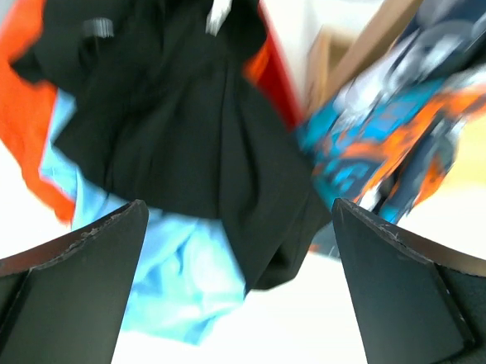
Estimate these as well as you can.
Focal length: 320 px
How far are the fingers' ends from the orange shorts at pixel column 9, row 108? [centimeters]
Approx. 40.4 cm

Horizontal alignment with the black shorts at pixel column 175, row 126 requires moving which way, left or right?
Left

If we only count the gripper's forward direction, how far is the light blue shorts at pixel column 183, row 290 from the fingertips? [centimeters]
Approx. 2.8 cm

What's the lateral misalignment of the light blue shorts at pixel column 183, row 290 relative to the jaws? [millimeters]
Left: 56 mm

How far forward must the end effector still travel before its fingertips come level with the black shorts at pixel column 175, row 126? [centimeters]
Approx. 15.6 cm

